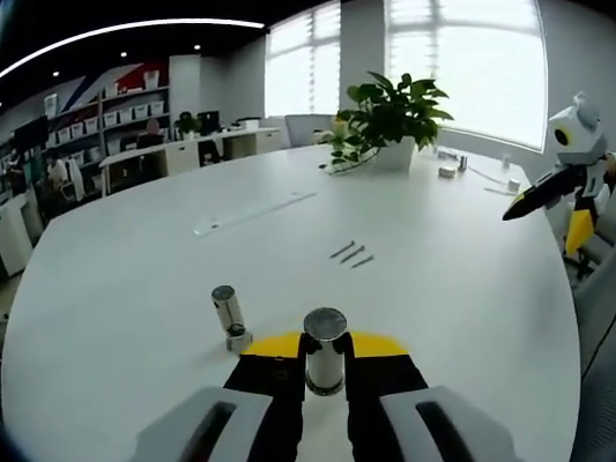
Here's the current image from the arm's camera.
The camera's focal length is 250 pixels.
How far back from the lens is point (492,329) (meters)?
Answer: 0.190 m
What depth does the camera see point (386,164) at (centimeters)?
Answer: 80.9 cm
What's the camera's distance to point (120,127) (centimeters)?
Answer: 336.0 cm
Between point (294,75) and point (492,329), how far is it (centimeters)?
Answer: 389.7 cm
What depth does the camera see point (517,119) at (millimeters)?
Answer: 1428 mm
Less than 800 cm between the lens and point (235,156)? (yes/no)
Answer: Yes
